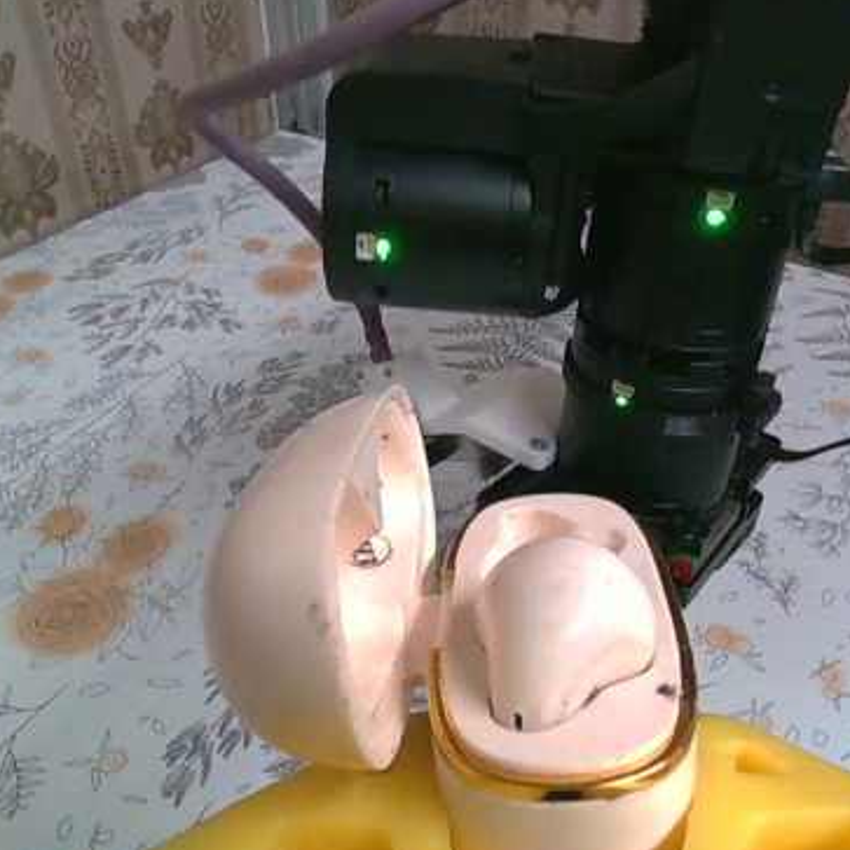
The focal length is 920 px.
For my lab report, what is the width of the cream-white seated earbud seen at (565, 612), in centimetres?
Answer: It's about 1.4 cm across.
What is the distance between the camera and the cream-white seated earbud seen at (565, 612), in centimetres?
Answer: I'd say 7.0 cm.
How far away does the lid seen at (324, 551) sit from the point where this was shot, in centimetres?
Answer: It's roughly 6.6 cm from the lens.
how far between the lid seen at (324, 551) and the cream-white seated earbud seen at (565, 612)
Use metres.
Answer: ~0.019 m
